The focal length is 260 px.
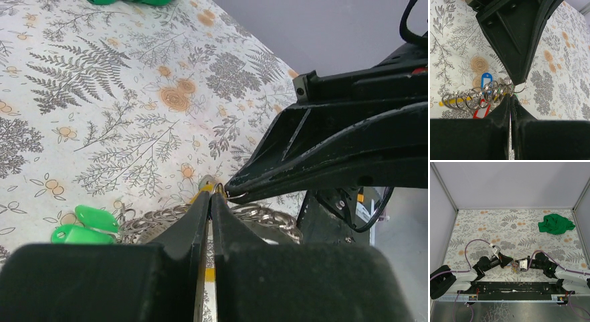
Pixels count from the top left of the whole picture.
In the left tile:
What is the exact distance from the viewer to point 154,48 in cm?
40.5

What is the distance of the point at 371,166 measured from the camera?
0.143 meters

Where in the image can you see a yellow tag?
(205, 189)

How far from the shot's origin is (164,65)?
393 mm

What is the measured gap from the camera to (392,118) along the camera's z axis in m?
0.128

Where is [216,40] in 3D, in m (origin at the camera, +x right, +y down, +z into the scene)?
(0.003, -0.247, 0.519)

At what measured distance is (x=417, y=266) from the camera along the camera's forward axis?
416mm

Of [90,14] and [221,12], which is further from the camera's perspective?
[221,12]

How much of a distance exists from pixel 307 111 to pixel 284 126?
0.065 feet

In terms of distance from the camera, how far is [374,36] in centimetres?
56.9

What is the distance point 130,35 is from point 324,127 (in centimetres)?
34.6

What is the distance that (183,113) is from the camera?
0.356m

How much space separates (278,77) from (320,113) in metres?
0.428

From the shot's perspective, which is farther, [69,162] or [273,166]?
[69,162]

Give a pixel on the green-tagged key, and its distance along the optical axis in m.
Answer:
[96,219], 0.224 m

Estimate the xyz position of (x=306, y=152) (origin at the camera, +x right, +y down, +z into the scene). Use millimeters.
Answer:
(53, -7, 150)

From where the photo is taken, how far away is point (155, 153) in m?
0.298

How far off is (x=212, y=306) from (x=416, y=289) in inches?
13.41

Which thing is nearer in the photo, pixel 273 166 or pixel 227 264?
pixel 227 264
